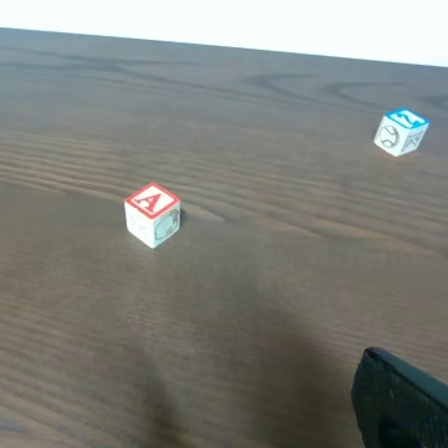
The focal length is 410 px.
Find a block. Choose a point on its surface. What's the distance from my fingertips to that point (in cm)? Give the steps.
Where the fingertips would meet: at (162, 368), depth ≈ 9.5 cm
Block: at (153, 203), depth ≈ 28.8 cm
Forward = object depth − fingertip depth = 28.8 − 9.5 = 19.3 cm
Right of the fingertips ≈ -0.8 cm
Down from the fingertips ≈ -4.9 cm
Straight-line distance = √(forward² + right² + down²) = √(19.3² + (-0.8)² + (-4.9)²) = 19.9 cm
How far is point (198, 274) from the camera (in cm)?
28.1
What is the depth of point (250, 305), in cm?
26.3
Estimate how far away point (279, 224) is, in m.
0.32
